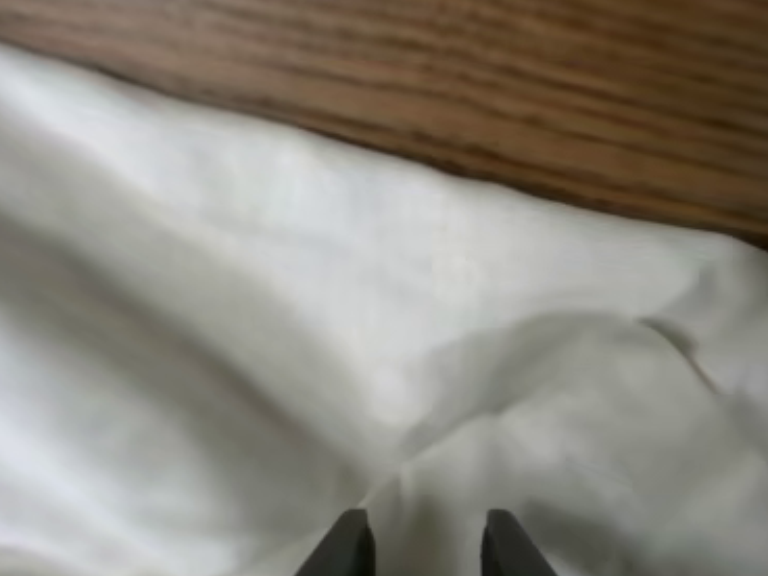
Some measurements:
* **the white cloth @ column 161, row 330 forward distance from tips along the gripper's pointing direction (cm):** 2.6
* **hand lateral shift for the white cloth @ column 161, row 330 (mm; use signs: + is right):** -43
